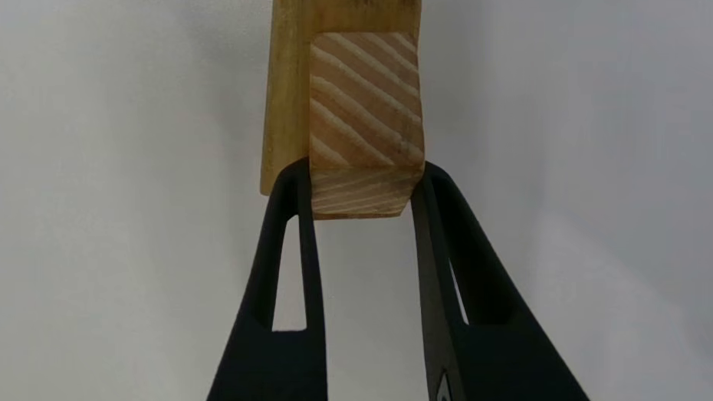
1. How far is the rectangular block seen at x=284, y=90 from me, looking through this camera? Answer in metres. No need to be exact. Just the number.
0.12
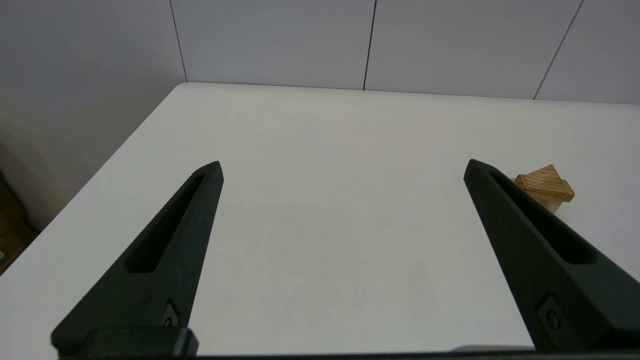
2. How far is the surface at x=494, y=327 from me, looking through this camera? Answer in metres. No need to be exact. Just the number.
0.30
